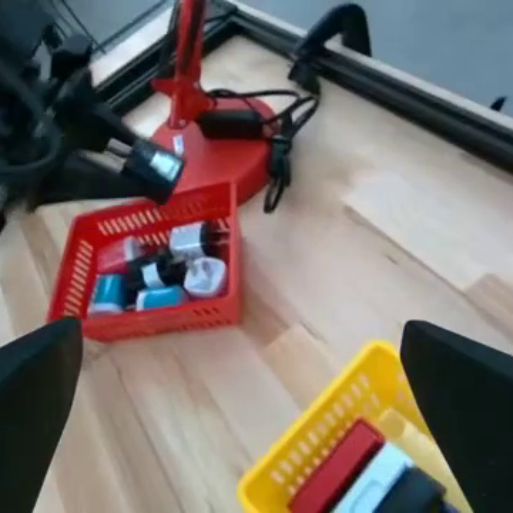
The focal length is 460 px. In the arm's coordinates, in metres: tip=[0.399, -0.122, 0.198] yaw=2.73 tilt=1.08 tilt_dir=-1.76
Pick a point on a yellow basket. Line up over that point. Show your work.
Yellow basket: at (369, 389)
Going straight down, the gripper lands at: (351, 491)
Error right in the image ~ 0.020 m
Error up in the image ~ 0.050 m
Image right, in the arm's axes = (cos(yaw), sin(yaw)) = (cos(2.73), sin(2.73)) = (-0.916, 0.400)
Image up, in the arm's axes = (-sin(yaw), cos(yaw)) = (-0.400, -0.916)
Move = error right * image right + error up * image up = 0.020 * (-0.916, 0.400) + 0.050 * (-0.400, -0.916) = (-0.038, -0.038) m
Goal = tip + move = (0.399, -0.122) + (-0.038, -0.038) = (0.361, -0.160) m
Length of the move = sqrt((-0.038)**2 + (-0.038)**2) = 0.054 m
Lined up before the move (within 0.02 m)? 0.054 >= 0.02, so no
